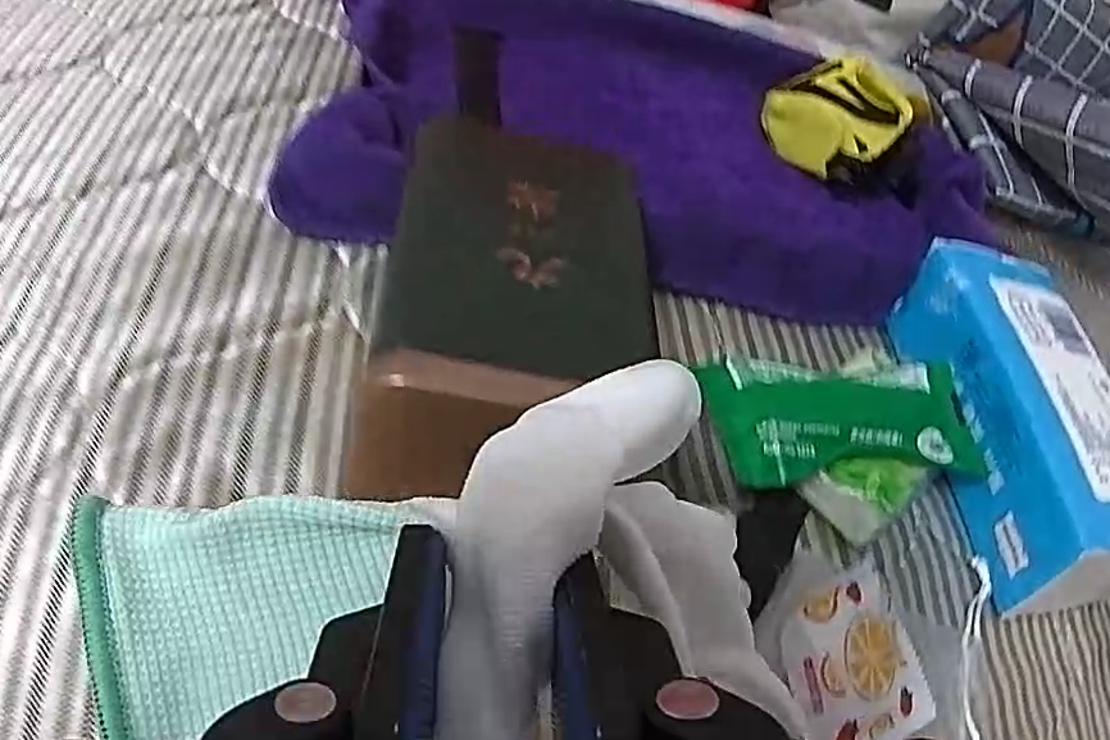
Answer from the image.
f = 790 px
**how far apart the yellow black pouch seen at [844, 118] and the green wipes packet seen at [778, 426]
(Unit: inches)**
Roughly 10.1 in

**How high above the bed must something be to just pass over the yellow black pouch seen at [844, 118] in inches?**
Roughly 2.1 in

